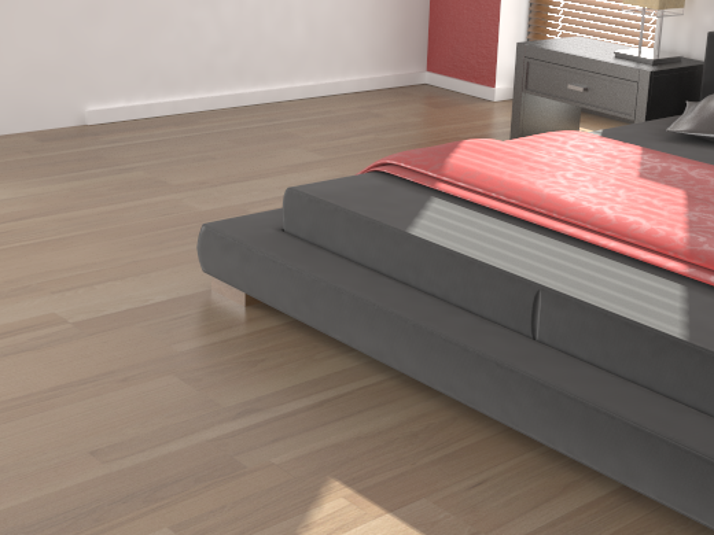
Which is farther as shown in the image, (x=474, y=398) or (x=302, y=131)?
(x=302, y=131)

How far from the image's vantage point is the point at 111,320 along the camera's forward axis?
3172mm

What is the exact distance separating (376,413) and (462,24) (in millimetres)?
3663

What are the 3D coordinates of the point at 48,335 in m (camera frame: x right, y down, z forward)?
(-0.75, 0.16, 3.07)

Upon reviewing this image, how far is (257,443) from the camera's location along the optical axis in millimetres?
2566

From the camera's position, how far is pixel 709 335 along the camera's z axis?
236 centimetres

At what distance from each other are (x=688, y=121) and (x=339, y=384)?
1.76 metres

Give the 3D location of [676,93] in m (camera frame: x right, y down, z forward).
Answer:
(1.25, -0.68, 4.65)

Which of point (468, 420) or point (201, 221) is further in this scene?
point (201, 221)

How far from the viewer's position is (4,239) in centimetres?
374

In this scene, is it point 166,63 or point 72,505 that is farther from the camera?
point 166,63

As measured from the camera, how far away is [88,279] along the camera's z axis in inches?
136

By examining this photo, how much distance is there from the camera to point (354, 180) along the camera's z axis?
3.34m

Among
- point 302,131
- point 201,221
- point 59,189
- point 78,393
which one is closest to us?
point 78,393

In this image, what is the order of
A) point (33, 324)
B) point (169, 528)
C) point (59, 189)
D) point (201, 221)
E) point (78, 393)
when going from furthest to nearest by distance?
point (59, 189) > point (201, 221) > point (33, 324) > point (78, 393) > point (169, 528)

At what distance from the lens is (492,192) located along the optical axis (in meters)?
3.15

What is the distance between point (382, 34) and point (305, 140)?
1.22 m

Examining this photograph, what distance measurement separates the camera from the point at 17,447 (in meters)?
2.54

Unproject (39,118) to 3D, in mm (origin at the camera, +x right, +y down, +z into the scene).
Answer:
(-1263, -598, 5004)

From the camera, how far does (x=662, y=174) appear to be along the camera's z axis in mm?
3406

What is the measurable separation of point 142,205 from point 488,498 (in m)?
2.10

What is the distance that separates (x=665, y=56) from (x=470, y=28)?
1.46 meters

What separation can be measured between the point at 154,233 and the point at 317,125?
63.2 inches
